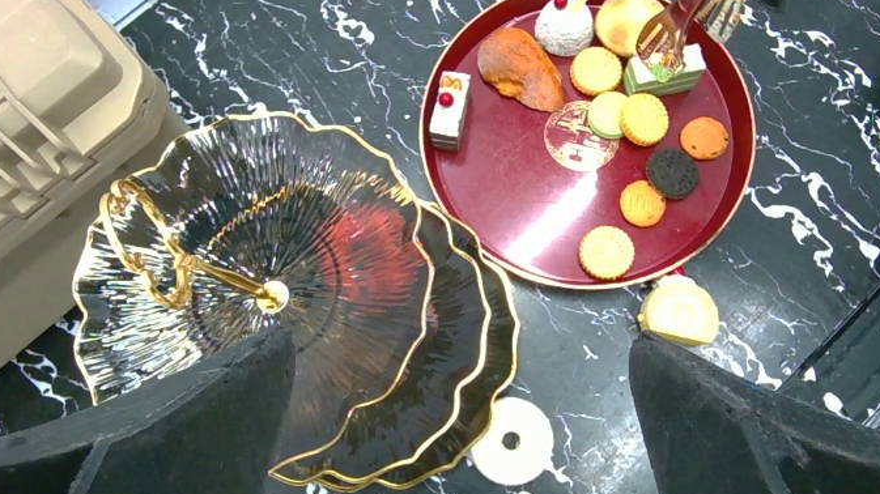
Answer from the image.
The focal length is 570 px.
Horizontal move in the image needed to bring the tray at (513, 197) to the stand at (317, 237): left.
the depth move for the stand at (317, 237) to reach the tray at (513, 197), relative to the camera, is farther
